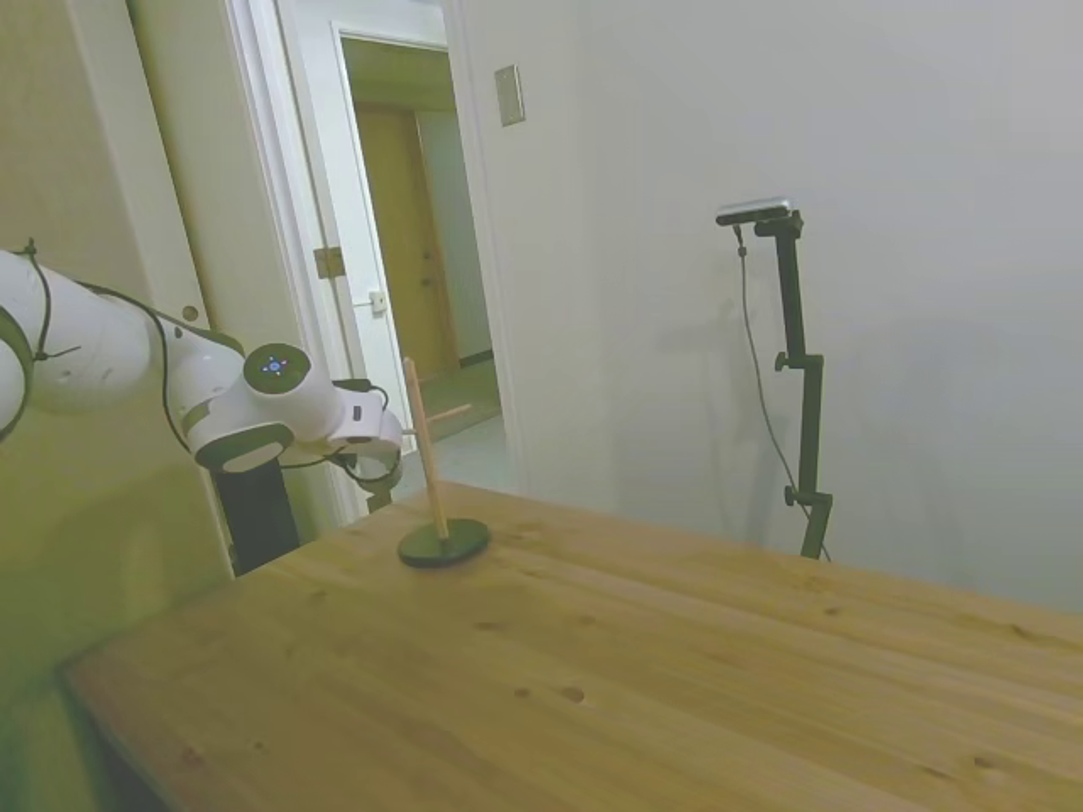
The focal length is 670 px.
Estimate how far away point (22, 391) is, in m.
0.434
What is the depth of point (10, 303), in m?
0.482
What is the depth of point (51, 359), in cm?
51.7
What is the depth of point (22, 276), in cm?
49.5
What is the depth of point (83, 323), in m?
0.536
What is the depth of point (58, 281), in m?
0.528
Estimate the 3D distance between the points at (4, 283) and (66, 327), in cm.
5.2
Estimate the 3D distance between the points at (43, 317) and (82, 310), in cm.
3.6
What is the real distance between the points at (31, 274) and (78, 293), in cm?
4.2
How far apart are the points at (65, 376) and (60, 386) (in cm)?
1.1
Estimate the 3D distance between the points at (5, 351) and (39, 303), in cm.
10.1
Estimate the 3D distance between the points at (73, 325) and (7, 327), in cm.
9.8
